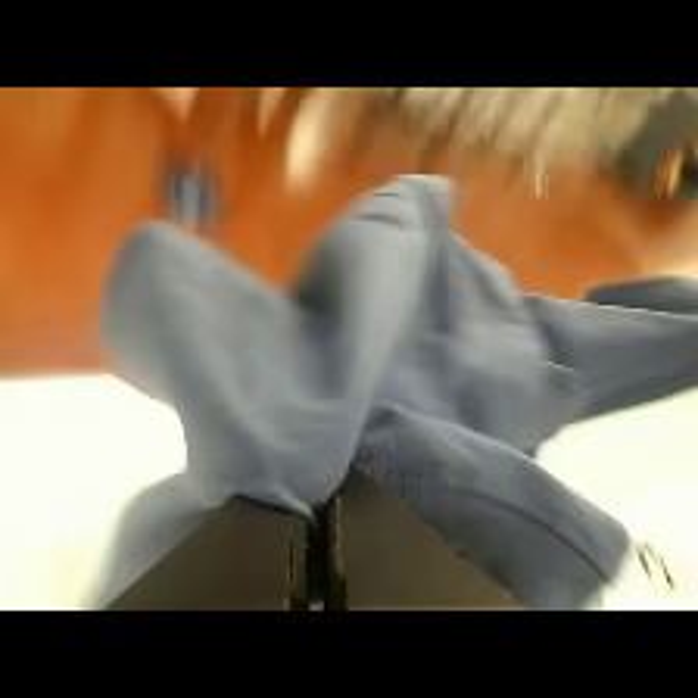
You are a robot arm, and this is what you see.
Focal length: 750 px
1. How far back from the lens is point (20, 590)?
Maybe 58.7 cm.
